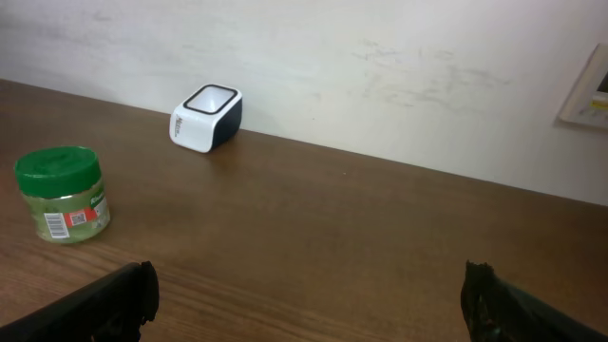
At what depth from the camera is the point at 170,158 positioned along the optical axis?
510mm

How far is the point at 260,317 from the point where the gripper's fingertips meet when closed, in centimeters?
21.0

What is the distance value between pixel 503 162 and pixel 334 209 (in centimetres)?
37.3

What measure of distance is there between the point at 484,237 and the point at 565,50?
330 millimetres

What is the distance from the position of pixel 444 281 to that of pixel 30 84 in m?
0.943

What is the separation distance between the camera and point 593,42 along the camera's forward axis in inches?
18.58

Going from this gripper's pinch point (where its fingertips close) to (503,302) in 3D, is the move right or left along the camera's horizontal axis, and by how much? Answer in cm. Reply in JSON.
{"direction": "right", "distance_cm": 5.0}

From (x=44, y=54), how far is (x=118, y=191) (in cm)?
50.7

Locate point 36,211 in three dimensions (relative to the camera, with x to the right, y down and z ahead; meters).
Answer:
(-0.253, 0.040, 0.292)

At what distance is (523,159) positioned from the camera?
1.886 feet

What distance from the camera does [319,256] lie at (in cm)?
35.8

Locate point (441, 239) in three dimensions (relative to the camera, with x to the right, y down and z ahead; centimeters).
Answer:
(19.0, 9.5, 41.7)

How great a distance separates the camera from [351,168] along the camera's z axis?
0.569 meters

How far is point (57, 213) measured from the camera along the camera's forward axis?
0.294 meters

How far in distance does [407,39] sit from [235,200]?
0.391 metres

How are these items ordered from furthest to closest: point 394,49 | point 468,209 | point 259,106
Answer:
point 259,106
point 394,49
point 468,209

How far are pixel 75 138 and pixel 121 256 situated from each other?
1.072ft

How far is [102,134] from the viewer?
21.74 inches

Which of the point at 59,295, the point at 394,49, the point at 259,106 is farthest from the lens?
the point at 259,106

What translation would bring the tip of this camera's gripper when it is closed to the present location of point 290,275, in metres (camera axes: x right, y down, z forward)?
(-0.011, 0.076, 0.230)

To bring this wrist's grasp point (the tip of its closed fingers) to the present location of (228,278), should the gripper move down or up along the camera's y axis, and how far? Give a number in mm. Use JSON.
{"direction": "down", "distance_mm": 75}

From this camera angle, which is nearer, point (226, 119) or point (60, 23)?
point (226, 119)

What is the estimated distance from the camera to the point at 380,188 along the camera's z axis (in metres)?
0.519

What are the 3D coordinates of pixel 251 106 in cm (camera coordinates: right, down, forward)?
(-10.3, -13.0, 63.6)

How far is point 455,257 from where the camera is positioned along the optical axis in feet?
1.271

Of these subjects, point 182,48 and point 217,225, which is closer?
point 217,225

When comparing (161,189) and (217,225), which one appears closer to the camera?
(217,225)
